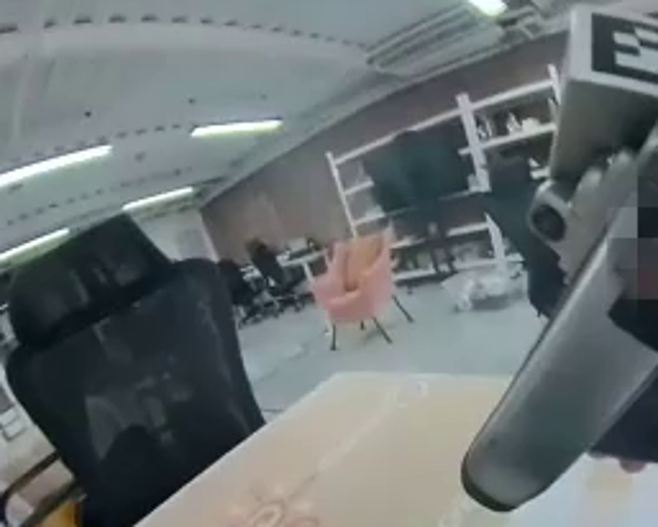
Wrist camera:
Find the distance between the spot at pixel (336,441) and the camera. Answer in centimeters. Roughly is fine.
37 centimeters
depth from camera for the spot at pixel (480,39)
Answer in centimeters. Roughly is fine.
375 centimeters
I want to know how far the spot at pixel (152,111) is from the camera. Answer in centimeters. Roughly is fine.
391 centimeters
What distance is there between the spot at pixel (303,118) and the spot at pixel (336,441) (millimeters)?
5238 millimeters
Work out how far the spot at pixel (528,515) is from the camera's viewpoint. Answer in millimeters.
187 millimeters
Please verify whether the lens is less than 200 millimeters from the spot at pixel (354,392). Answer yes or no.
no
